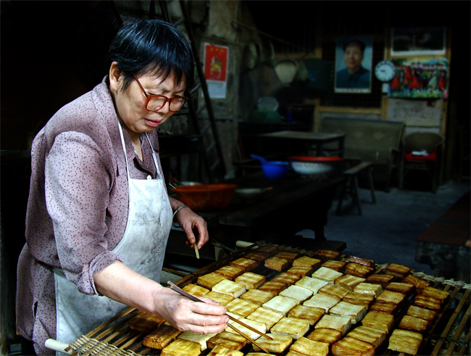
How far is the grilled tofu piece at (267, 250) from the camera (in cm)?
235.9
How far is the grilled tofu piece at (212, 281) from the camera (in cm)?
196.5
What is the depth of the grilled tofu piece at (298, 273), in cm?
211.7
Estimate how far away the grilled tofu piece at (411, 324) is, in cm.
166.3
